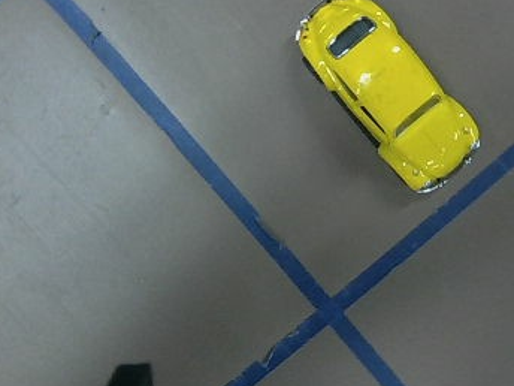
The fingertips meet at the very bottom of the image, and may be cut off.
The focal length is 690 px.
Measure the sideways offset of the yellow beetle car from the jaws.
a) 1.8 in to the left
b) 1.8 in to the right
-> b
Give the vertical distance between the gripper's pointing direction and the yellow beetle car in the hand-mounted camera view.
a) 1.5 in down
b) 1.5 in up
-> b
Along the approach direction, how far must the gripper still advance to reach the yellow beetle car?
a) 12.1 in
b) 7.5 in
c) 4.6 in
-> b
